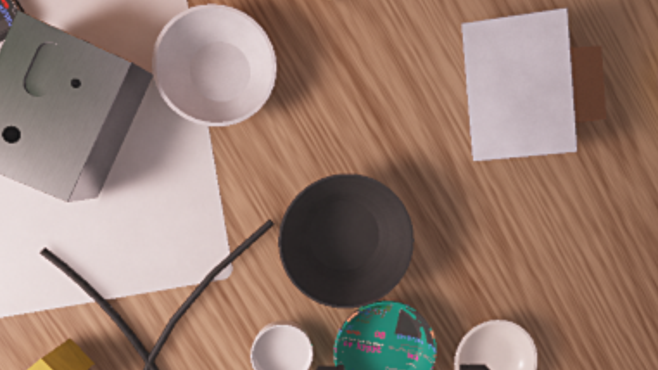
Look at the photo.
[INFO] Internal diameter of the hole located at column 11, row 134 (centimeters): 1.3 cm
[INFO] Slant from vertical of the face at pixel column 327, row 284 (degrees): 32 deg
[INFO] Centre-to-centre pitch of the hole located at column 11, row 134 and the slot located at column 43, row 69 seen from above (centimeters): 5.4 cm
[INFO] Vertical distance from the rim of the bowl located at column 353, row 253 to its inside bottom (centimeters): 3.9 cm
